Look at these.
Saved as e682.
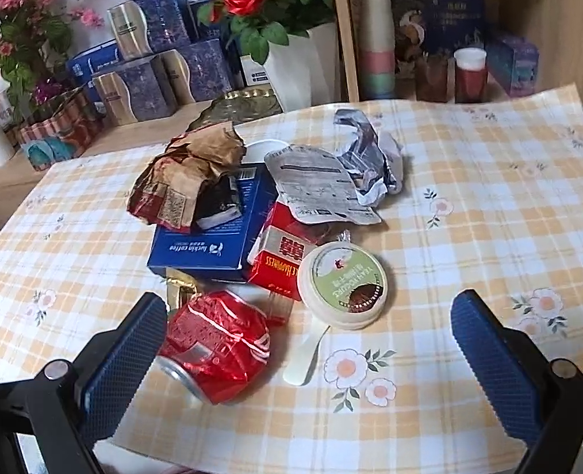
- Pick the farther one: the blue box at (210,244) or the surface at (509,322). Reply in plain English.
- It would be the blue box at (210,244).
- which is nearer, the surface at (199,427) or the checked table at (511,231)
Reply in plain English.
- That would be the surface at (199,427).
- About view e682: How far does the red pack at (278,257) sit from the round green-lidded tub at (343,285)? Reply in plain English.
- Looks like 0.067 m.
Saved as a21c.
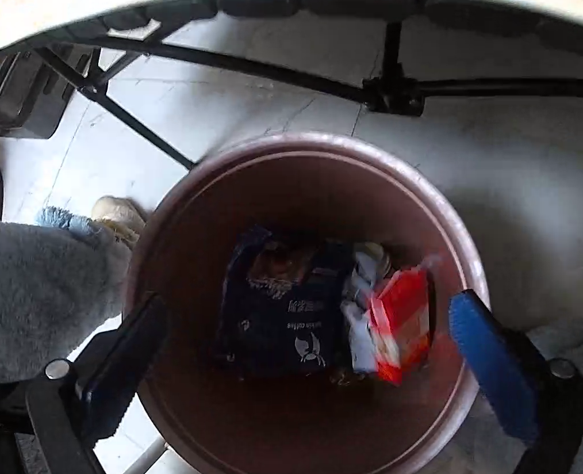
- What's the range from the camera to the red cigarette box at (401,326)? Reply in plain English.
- I'd estimate 0.293 m.
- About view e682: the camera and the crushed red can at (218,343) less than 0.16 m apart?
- No
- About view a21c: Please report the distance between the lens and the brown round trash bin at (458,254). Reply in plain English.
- Maybe 0.195 m.
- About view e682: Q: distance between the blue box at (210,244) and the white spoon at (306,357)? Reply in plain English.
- Roughly 0.153 m in a straight line.
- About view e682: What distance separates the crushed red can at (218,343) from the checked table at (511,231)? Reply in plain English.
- approx 0.344 m
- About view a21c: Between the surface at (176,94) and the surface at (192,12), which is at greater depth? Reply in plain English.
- That would be the surface at (176,94).
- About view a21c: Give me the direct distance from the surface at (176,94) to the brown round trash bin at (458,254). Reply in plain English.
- Straight line: 0.755 m.
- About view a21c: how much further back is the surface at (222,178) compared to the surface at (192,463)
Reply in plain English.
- My estimate is 0.059 m.
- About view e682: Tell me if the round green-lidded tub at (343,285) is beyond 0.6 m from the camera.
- No
